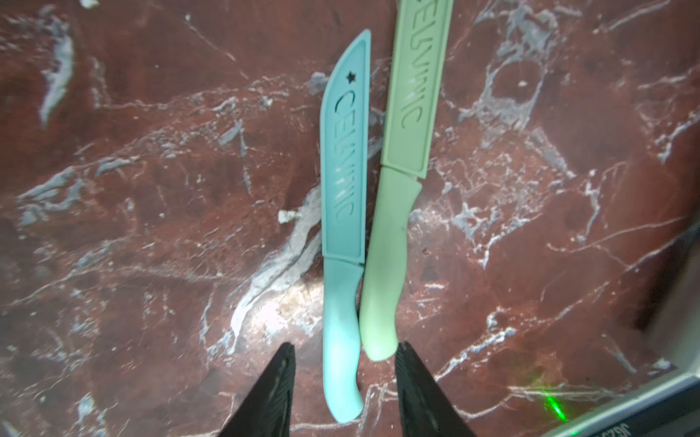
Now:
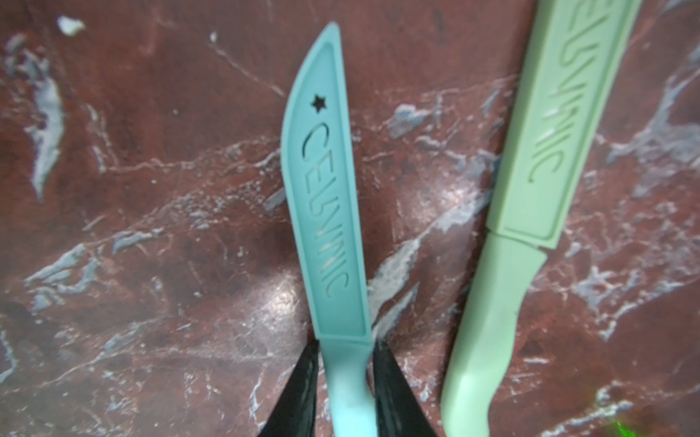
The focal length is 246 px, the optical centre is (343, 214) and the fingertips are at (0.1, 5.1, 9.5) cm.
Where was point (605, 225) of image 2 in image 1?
[466, 169]
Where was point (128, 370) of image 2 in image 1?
[95, 288]
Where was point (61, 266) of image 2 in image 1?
[51, 186]
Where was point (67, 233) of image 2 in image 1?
[61, 156]
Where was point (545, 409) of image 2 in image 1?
[449, 335]
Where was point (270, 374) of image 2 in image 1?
[219, 295]
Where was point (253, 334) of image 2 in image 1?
[205, 255]
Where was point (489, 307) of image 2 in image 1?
[382, 223]
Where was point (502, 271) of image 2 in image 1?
[391, 195]
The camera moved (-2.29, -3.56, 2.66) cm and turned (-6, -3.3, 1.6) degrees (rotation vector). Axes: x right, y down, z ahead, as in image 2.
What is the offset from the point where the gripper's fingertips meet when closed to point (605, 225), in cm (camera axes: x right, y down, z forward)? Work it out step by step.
In image 1: (466, 169)
Lens distortion: small
Without the rotation = (466, 169) rotated by (6, 3.3, -1.6) degrees = (486, 136)
Shift in x = 486 - 605 = -119 px
Pixels from centre = 486 - 343 = 143 px
Depth = (focal length * move right - pixels from centre * move ahead) / shift = (246 * (-2.29) - 143 * 2.66) / (-119) = (-563.34 - 380.38) / (-119) = -943.72 / (-119) = 7.9 cm
Right of the camera = (x - centre x) * depth / focal length = (605 - 343) * 7.9 / 246 = 8.4 cm
Down from the camera = (y - centre y) * depth / focal length = (225 - 214) * 7.9 / 246 = 0.4 cm
From the fingertips = (right, down, depth) - fingertips = (8.4, 0.4, 7.9) - (0.1, 5.1, 9.5) = (8.3, -4.7, -1.6) cm
If I closed now, would that point be between the fingertips? no
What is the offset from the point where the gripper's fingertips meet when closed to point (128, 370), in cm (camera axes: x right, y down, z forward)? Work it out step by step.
In image 1: (95, 288)
Lens distortion: small
Without the rotation = (95, 288) rotated by (6, 3.3, -1.6) degrees = (129, 264)
Shift in y = 264 - 370 = -106 px
Pixels from centre = 264 - 214 = 50 px
Depth = (focal length * move down - pixels from centre * move ahead) / shift = (246 * (-3.56) - 50 * 2.66) / (-106) = (-875.76 - 133) / (-106) = -1008.76 / (-106) = 9.5 cm
Right of the camera: about -8.3 cm
Down from the camera: about 5.6 cm
From the fingertips = (right, down, depth) - fingertips = (-8.3, 5.6, 9.5) - (0.1, 5.1, 9.5) = (-8.4, 0.5, 0.0) cm
If I closed now, would that point be between the fingertips? no
